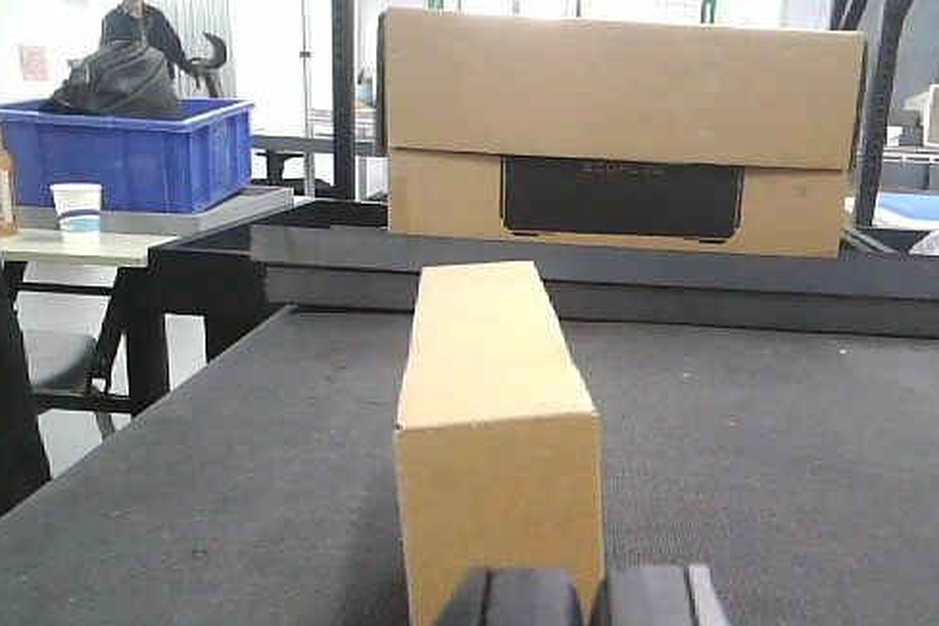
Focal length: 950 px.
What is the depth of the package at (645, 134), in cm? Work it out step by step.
Actual span ≈ 45.8 cm
Edges: (383, 120), (851, 145)
Span in the image = √((851 − 383)² + (145 − 120)²) = 469 px
Depth = focal length × actual span / span in the image = 950 × 45.8 / 469 = 92.8 cm
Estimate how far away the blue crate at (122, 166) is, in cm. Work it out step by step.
Actual span ≈ 14.3 cm
Edges: (122, 118), (122, 210)
Span in the image = 210 − 118 = 92 px
Depth = focal length × actual span / span in the image = 950 × 14.3 / 92 = 147.7 cm
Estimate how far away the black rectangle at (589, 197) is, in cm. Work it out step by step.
Actual span ≈ 23.7 cm
Edges: (502, 194), (740, 203)
Span in the image = √((740 − 502)² + (203 − 194)²) = 238 px
Depth = focal length × actual span / span in the image = 950 × 23.7 / 238 = 94.6 cm
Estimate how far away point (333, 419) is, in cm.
65.7
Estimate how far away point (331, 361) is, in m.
0.79
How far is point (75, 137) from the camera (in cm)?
147.1
